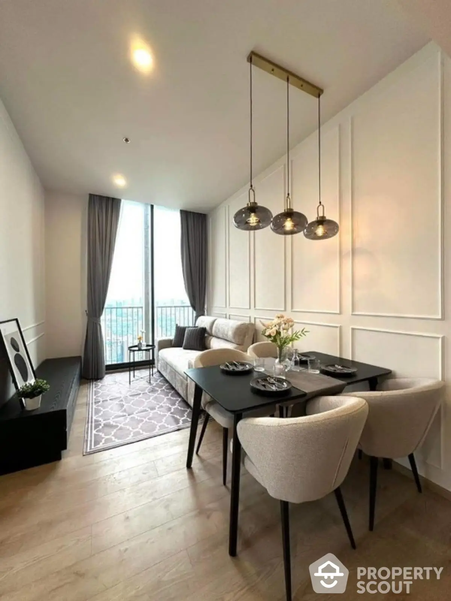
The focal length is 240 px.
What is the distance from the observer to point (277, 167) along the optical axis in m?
3.23

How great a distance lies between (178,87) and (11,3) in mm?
1079

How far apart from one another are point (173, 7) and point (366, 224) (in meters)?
2.10

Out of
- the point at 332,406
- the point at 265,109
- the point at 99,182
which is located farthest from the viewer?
the point at 99,182

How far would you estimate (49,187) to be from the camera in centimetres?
405

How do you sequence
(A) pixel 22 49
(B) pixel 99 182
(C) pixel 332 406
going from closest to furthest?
(C) pixel 332 406 → (A) pixel 22 49 → (B) pixel 99 182

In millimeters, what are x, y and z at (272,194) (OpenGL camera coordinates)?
(655, 1481, -3354)

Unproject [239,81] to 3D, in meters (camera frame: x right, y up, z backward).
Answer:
(0.12, 1.85, -2.03)

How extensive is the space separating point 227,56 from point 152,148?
141cm

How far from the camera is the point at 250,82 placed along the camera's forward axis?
6.69 feet

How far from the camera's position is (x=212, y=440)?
2.44 m

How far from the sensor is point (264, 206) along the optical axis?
140 inches

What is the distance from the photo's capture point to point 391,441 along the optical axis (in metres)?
1.50

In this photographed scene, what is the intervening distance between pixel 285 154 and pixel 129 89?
189 centimetres

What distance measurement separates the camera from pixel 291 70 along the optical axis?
77.3 inches

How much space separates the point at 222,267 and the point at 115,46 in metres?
3.26

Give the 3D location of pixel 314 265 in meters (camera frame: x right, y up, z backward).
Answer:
(1.01, 0.39, -2.74)

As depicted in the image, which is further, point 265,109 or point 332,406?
point 265,109

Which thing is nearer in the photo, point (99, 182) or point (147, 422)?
point (147, 422)

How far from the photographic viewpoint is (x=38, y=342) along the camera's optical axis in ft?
11.9

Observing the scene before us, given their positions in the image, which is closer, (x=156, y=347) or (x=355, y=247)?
(x=355, y=247)

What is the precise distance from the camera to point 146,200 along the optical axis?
179 inches

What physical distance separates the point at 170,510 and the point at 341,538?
1.08 meters
